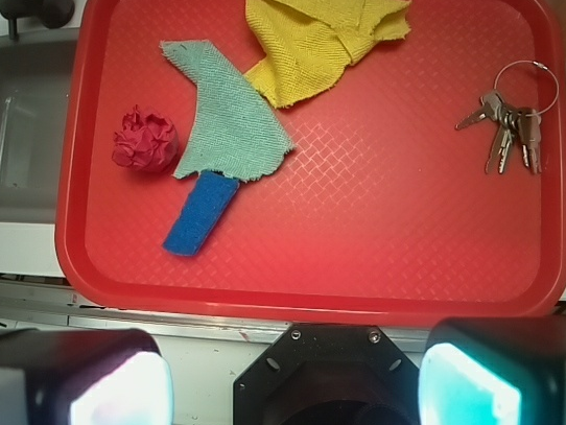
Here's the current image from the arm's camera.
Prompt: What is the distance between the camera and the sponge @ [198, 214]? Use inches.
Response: about 10.4 inches

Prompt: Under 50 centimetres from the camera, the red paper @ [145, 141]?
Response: yes

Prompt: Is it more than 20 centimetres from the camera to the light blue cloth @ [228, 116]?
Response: yes

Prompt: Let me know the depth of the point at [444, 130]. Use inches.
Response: about 11.3 inches

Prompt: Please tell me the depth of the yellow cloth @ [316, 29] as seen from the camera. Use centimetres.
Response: about 28.1 centimetres

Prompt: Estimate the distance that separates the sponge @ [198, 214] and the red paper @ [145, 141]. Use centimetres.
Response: about 6.7 centimetres

